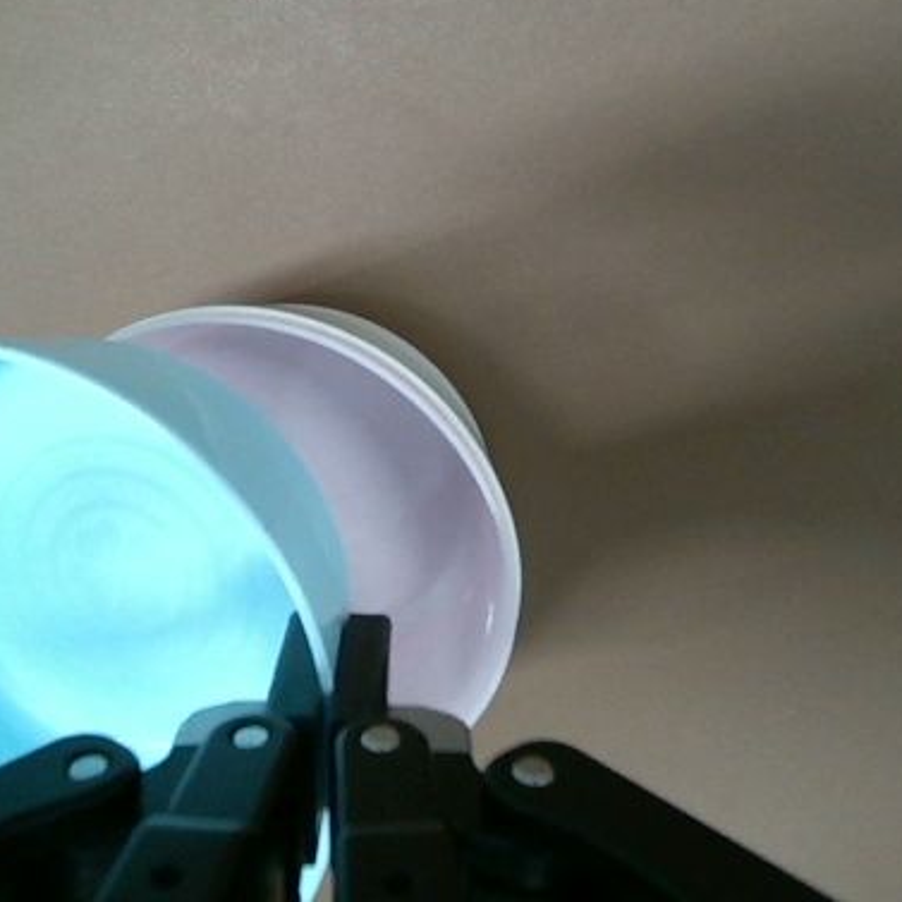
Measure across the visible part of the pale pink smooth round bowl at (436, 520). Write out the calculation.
Actual size ≈ 10.7 cm
Opposite edges: (239, 306), (511, 653)
Size in the image = sqrt((511 - 239)^2 + (653 - 306)^2) = 441 px
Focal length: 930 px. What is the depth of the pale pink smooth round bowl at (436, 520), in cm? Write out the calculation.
Distance = focal length * actual size / size in the image = 930 * 10.7 / 441 = 22.6 cm
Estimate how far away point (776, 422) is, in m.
0.223
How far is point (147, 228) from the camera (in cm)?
23.9
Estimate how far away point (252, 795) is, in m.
0.104
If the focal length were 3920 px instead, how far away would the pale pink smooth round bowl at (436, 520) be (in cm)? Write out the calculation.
Distance = focal length * actual size / size in the image = 3920 * 10.7 / 441 = 95.1 cm
